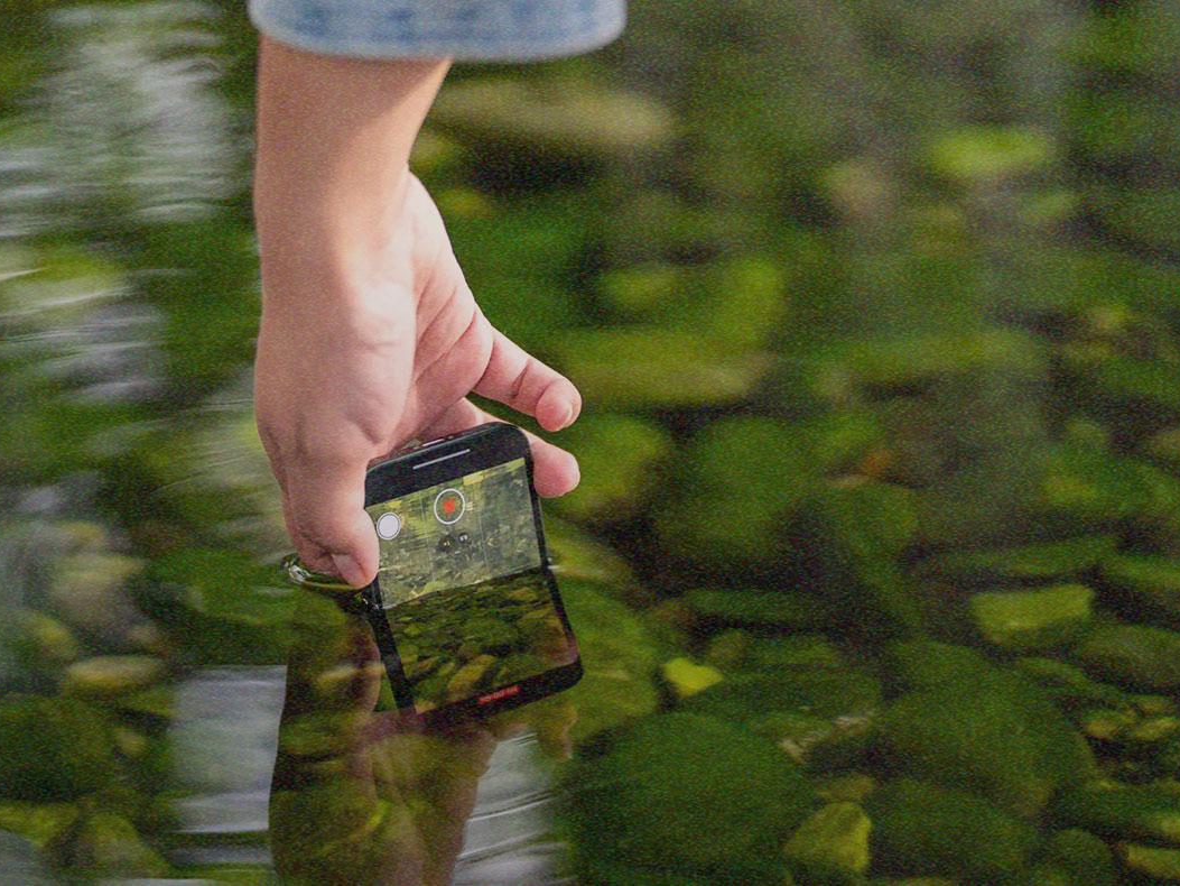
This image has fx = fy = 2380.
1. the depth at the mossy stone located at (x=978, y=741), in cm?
102.8cm
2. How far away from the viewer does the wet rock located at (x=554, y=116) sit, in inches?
60.4in
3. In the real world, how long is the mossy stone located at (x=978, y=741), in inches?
4.5in
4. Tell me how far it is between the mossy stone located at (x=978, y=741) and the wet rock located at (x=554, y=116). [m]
0.629m
